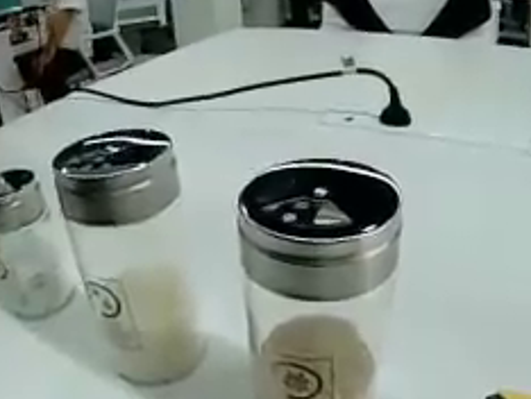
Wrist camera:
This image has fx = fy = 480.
Prompt: What's the actual width across the white-filled jar near (119,187)?
1. 4.8 cm
2. 3.4 cm
Response: 1.

Prompt: Work out how far the smaller bottle near (7,255) is from the camera's viewpoint.
1. 13.8 cm
2. 7.2 cm
3. 26.1 cm
Response: 3.

Prompt: How far is the white-filled jar near (119,187) from where the picture was taken?
1. 18.5 cm
2. 32.4 cm
3. 99.6 cm
4. 56.8 cm
Response: 1.

